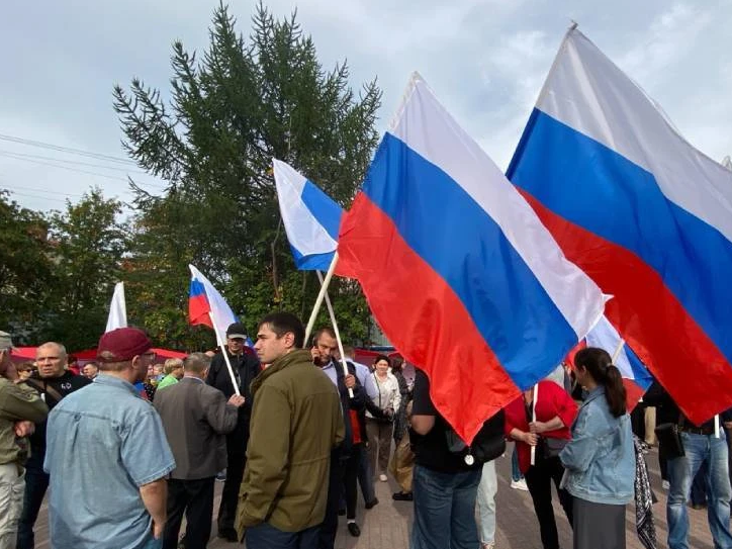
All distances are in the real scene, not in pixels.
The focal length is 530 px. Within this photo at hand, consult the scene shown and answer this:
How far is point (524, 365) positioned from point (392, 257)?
1.01 meters

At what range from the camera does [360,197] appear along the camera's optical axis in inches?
137

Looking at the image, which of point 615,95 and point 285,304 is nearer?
point 615,95

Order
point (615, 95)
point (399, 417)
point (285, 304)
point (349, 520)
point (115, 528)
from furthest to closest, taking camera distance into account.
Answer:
point (285, 304), point (399, 417), point (349, 520), point (615, 95), point (115, 528)

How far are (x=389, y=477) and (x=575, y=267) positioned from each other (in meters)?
6.50

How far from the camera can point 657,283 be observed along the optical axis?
3092 millimetres

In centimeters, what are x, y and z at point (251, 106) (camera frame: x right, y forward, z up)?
(-426, 2057, 628)

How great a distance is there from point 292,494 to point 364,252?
1473 millimetres

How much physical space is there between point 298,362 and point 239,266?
18509mm

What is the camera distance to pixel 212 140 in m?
20.4

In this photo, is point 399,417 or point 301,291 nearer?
point 399,417

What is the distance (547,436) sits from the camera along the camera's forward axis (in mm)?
4642

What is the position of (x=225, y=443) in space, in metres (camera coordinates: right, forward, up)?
(-1.33, 5.17, -1.62)

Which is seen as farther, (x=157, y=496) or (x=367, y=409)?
(x=367, y=409)

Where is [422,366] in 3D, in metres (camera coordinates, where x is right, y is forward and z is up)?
(0.32, 3.01, -0.52)

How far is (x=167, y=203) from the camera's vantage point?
20.7m

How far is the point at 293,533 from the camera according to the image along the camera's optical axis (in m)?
2.97

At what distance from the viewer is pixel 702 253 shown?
2.98m

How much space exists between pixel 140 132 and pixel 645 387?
842 inches

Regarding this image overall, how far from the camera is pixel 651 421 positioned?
5.77 meters

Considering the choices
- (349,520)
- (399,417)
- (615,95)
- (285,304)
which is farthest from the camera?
(285,304)

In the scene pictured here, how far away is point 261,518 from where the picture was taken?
9.42 feet

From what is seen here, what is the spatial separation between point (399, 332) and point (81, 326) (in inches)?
1319
